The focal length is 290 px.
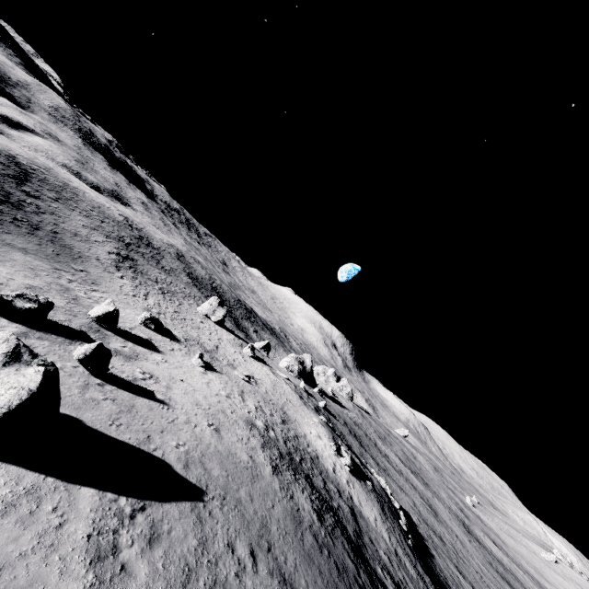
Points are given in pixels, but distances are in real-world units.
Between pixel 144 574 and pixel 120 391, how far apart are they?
935 centimetres

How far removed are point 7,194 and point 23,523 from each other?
1868 inches

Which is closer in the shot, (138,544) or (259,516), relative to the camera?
(138,544)

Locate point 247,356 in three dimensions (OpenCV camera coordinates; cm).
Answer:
(-843, 1105, 5241)

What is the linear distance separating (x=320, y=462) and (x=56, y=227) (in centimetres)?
4672

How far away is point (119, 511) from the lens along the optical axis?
28.3ft

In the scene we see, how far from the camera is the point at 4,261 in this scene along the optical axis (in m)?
25.4

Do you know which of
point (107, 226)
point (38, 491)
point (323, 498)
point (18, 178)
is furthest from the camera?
point (107, 226)

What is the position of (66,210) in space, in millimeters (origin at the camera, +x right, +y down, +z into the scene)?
(-38938, -14395, 50344)

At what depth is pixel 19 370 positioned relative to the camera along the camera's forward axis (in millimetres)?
8391

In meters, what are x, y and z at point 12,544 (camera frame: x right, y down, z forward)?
(-6.05, 5.36, 6.32)

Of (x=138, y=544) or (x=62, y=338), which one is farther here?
(x=62, y=338)

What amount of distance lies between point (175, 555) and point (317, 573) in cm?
743

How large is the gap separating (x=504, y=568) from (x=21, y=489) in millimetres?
99065

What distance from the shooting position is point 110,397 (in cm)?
1391

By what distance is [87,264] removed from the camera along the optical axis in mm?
41000

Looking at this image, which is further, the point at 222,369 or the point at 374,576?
the point at 222,369

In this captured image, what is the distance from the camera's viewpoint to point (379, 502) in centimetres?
3120

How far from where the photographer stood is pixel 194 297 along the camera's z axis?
233 ft

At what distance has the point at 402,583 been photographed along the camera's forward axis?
19.4 m

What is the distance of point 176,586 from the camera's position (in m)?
7.79

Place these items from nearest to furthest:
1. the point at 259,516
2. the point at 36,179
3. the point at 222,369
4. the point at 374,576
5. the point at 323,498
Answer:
the point at 259,516, the point at 374,576, the point at 323,498, the point at 222,369, the point at 36,179

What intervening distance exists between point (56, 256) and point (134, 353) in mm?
22956
